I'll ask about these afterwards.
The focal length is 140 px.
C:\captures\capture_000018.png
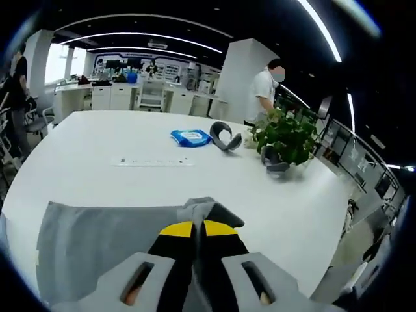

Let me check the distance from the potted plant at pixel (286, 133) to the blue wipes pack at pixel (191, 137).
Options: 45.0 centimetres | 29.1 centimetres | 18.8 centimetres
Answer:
45.0 centimetres
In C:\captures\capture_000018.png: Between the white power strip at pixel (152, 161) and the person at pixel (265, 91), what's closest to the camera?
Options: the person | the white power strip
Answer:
the white power strip
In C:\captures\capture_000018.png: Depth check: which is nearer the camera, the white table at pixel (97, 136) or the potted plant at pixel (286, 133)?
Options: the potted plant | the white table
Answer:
the white table
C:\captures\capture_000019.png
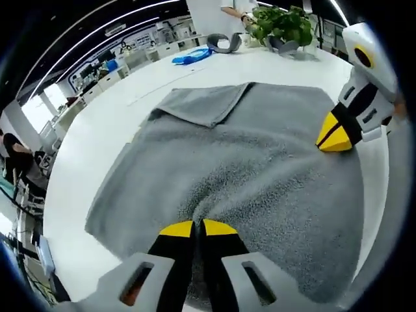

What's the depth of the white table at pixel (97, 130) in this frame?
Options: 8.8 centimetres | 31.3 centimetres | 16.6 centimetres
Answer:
31.3 centimetres
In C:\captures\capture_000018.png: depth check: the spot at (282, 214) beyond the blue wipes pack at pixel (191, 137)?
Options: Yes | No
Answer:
No
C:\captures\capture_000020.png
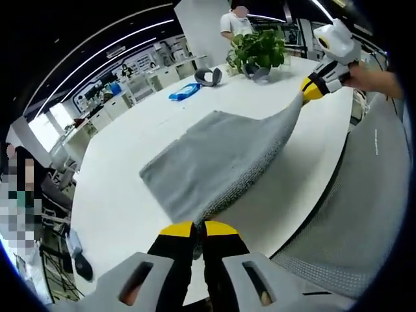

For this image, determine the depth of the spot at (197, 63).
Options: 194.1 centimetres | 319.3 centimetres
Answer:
319.3 centimetres
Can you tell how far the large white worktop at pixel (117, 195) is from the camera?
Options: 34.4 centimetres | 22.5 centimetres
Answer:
34.4 centimetres
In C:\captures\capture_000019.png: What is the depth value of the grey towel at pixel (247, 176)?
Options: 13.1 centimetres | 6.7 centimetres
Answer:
13.1 centimetres
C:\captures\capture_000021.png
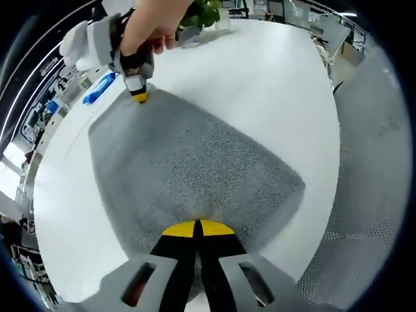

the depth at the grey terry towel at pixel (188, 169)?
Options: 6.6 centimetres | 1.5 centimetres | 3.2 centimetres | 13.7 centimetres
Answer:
13.7 centimetres
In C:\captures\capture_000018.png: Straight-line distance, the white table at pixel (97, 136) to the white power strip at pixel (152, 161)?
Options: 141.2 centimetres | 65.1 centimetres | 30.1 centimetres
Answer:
30.1 centimetres
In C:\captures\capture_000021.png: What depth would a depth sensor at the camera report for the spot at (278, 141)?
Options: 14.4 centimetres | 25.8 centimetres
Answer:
14.4 centimetres
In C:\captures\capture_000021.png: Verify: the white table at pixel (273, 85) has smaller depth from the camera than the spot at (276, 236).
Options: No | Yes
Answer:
No
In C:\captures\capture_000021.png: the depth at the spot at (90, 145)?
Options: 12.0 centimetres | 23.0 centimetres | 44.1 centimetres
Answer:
23.0 centimetres
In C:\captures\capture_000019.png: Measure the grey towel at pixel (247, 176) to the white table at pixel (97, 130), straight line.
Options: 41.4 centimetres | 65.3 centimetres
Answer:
41.4 centimetres
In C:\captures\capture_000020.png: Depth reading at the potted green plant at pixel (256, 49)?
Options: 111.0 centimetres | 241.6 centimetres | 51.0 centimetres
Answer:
51.0 centimetres
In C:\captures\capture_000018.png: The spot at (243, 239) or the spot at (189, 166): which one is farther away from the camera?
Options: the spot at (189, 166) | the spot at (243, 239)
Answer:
the spot at (189, 166)
